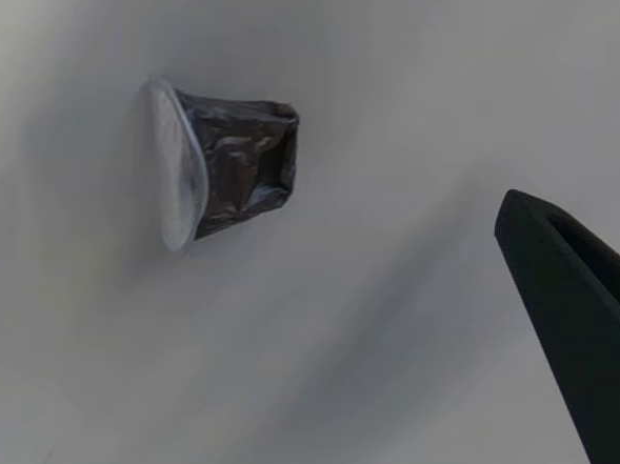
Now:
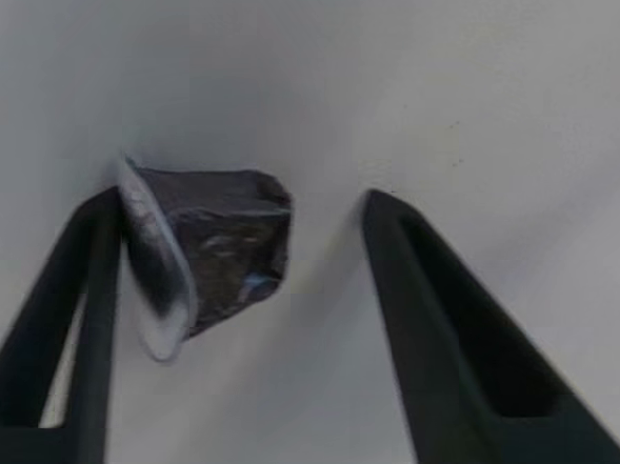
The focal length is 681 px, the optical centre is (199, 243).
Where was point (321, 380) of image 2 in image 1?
[321, 310]
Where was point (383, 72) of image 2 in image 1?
[383, 14]
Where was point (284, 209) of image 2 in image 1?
[291, 121]
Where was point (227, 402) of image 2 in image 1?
[235, 329]
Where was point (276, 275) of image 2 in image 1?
[285, 187]
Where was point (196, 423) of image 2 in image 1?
[205, 349]
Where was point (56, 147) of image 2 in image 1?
[99, 71]
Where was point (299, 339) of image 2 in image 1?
[302, 267]
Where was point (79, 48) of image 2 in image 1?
out of view
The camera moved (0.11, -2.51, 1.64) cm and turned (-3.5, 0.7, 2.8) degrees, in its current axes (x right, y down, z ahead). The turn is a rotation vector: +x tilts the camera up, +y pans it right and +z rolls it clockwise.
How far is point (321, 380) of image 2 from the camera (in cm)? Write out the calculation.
In image 1: (321, 310)
Lens distortion: small
Without the rotation = (321, 310) rotated by (3.5, -0.7, -2.8) degrees = (314, 262)
Disparity in y = 262 - 380 = -118 px
Pixels from centre = 262 - 243 = 19 px
Depth = (focal length · move down - pixels from centre · move ahead) / disparity = (681 · (-2.51) - 19 · 1.64) / (-118) = (-1709.31 - 31.16) / (-118) = -1740.47 / (-118) = 14.7 cm
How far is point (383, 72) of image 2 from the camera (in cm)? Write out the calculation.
In image 1: (383, 14)
Lens distortion: small
Without the rotation = (383, 14) rotated by (3.5, -0.7, -2.8) degrees = (366, -41)
Disparity in y = -41 - 72 = -113 px
Pixels from centre = -41 - 243 = -284 px
Depth = (focal length · move down - pixels from centre · move ahead) / disparity = (681 · (-2.51) - (-284) · 1.64) / (-113) = (-1709.31 - (-465.76)) / (-113) = -1243.55 / (-113) = 11.0 cm
